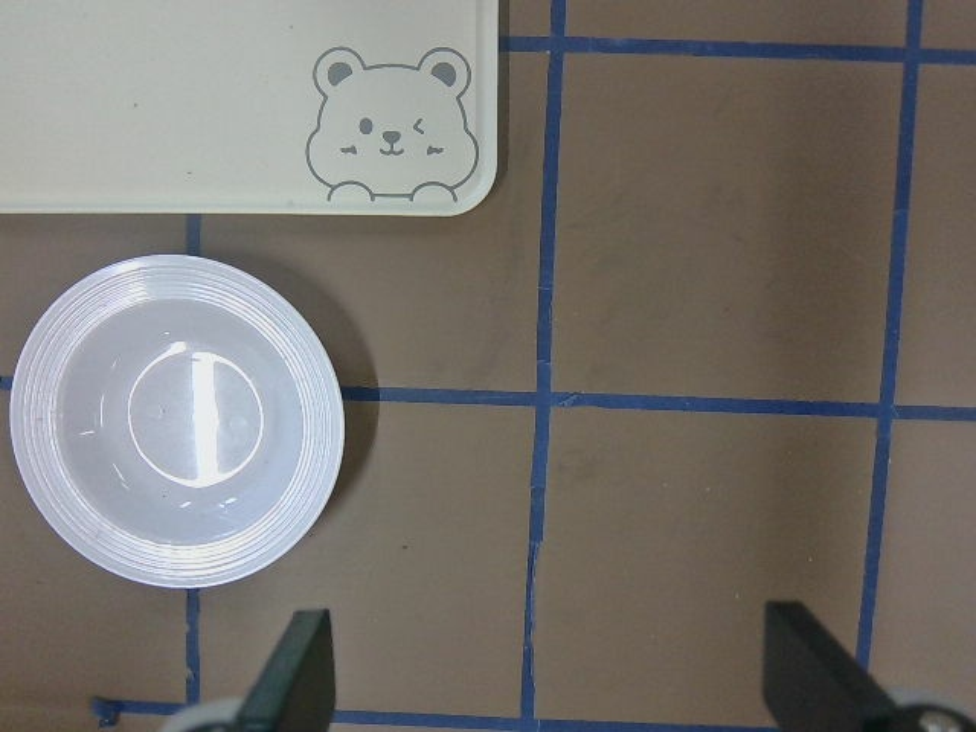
<question>Hey, how wide's the white round plate?
(A) 0.22 metres (B) 0.11 metres (C) 0.05 metres (D) 0.46 metres</question>
<answer>A</answer>
<question>What's the camera depth reading for the white round plate?
(A) 0.49 metres (B) 0.23 metres</question>
<answer>A</answer>
